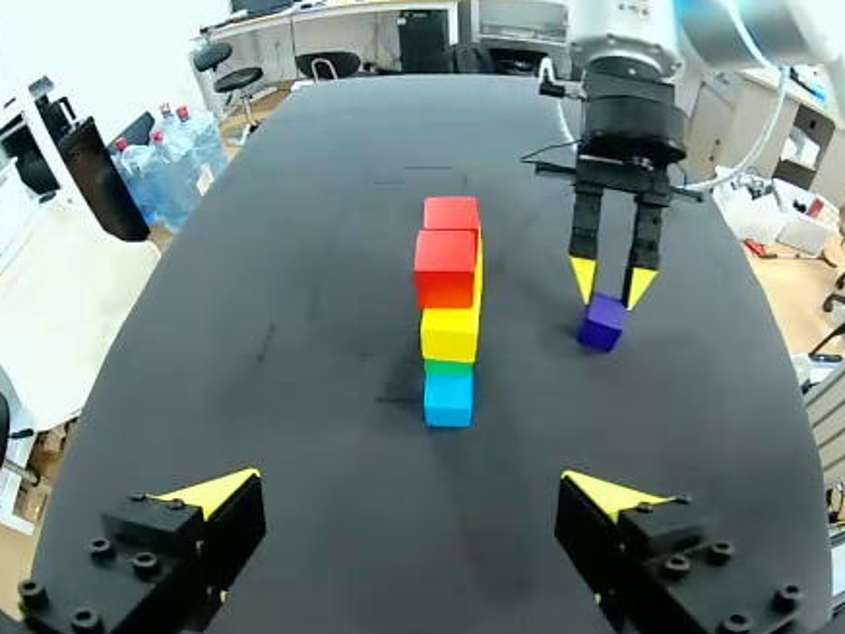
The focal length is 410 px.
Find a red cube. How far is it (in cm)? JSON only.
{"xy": [442, 251], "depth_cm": 20.4}
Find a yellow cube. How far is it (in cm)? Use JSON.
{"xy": [448, 328], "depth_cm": 21.3}
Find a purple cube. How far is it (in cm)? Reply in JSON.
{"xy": [607, 315], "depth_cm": 28.2}
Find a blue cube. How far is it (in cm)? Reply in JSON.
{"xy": [448, 392], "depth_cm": 25.4}
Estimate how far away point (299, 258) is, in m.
0.39
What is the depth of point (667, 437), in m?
0.25
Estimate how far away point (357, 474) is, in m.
0.26
